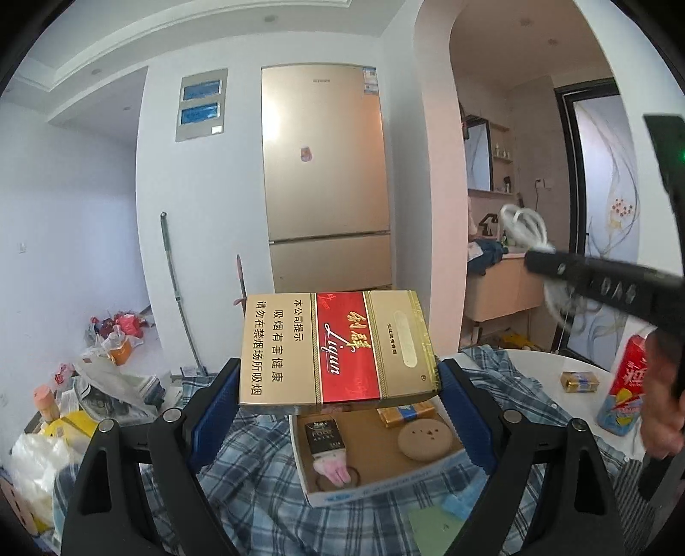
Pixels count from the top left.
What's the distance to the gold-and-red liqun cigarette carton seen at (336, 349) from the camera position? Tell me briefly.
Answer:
Close to 11.2 cm.
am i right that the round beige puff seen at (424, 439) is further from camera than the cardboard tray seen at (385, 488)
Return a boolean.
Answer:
True
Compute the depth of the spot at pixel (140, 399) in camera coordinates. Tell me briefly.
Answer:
Around 32.2 cm.
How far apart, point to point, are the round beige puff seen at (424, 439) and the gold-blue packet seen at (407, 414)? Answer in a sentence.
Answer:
It's about 6.1 cm.
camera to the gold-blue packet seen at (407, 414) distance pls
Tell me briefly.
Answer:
Around 38.2 cm.
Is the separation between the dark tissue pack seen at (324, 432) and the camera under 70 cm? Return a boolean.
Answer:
True
